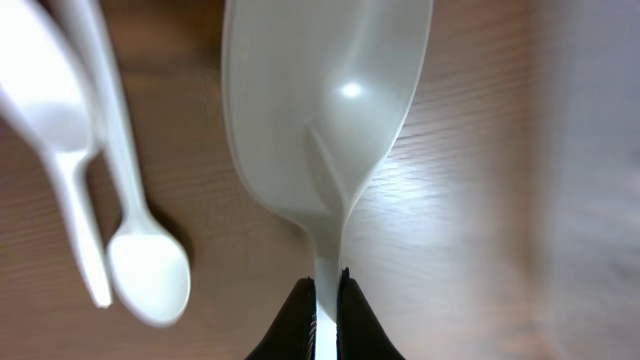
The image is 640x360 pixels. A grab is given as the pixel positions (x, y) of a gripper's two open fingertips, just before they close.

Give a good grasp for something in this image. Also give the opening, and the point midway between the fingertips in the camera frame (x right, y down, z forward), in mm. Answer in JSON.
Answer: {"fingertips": [[90, 250], [210, 250]], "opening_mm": 59, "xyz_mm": [-83, 34, 157]}

